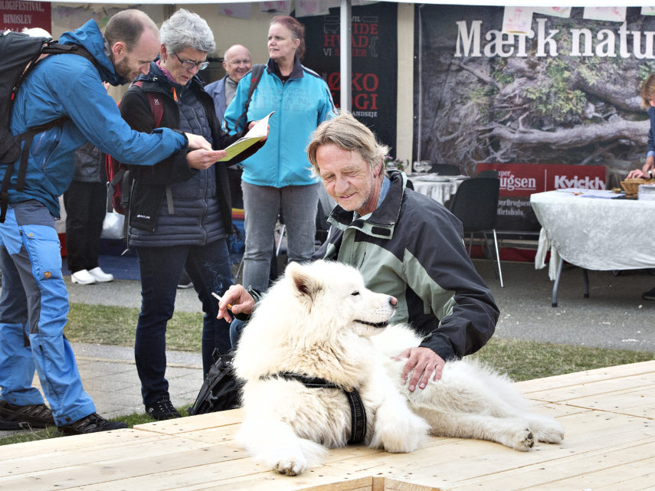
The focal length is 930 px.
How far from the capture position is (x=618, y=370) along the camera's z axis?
4.67 m

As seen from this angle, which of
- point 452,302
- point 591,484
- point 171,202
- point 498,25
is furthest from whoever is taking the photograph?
point 498,25

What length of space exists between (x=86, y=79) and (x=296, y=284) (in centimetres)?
216

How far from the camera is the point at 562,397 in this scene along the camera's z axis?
4059 millimetres

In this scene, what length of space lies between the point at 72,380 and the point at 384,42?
293 inches

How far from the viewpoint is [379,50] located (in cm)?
1115

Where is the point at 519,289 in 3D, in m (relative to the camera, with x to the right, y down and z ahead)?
(2.06, 0.48, 9.91)

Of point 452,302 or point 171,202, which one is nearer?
point 452,302

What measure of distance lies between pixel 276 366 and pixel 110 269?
28.3ft

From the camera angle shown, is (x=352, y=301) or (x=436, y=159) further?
(x=436, y=159)

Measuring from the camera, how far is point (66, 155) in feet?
15.4

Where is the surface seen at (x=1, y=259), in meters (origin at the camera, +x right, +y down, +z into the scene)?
(-1.68, 0.07, 4.83)

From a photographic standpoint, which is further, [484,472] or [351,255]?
[351,255]

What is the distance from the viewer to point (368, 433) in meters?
3.09

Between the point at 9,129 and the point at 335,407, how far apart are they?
2.48 metres

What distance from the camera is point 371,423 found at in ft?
10.0

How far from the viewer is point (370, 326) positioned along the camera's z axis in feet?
9.89

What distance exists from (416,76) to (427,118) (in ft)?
1.74

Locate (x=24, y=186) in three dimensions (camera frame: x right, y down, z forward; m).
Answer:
(-1.47, -0.29, 4.54)

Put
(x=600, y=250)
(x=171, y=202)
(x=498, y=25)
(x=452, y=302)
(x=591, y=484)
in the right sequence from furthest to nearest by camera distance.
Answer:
(x=498, y=25), (x=600, y=250), (x=171, y=202), (x=452, y=302), (x=591, y=484)

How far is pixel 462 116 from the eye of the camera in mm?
11296

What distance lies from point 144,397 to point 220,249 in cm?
94

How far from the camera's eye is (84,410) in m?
4.69
